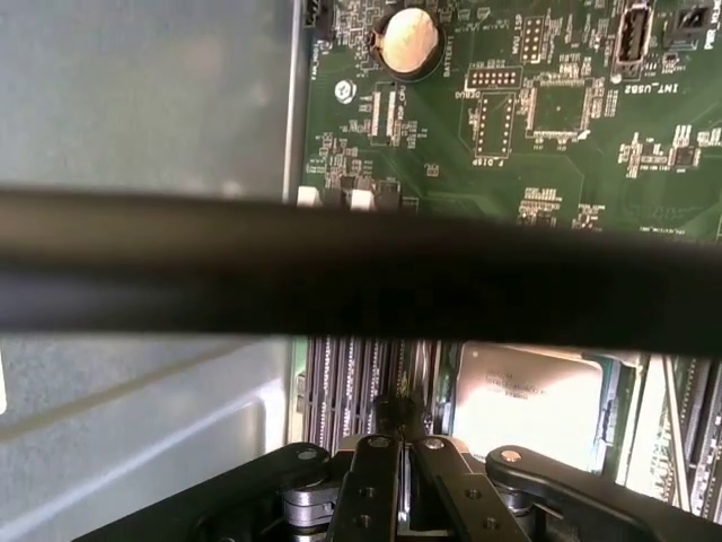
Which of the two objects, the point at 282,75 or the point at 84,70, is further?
the point at 282,75

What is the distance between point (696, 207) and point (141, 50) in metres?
0.152

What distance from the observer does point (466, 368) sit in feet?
0.481

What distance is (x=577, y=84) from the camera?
131mm

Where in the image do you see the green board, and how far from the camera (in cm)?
(451,136), 14.7 cm

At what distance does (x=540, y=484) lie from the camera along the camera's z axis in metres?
0.097

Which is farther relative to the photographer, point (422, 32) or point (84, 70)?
point (422, 32)

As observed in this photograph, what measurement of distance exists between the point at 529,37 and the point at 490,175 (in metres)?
0.042

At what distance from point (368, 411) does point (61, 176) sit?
12.4cm

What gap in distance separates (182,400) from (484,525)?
0.309ft

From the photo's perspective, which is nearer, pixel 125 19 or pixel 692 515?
pixel 692 515

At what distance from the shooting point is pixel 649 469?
0.134 m

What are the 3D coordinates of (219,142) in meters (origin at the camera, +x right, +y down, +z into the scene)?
(-0.044, -0.041, 0.136)

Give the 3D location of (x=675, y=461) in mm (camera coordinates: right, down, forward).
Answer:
(93, 55, 131)

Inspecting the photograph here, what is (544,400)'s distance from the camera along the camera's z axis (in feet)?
0.453

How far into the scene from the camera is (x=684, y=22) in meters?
0.117

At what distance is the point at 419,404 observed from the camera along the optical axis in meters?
0.157

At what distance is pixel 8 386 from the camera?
0.089 m
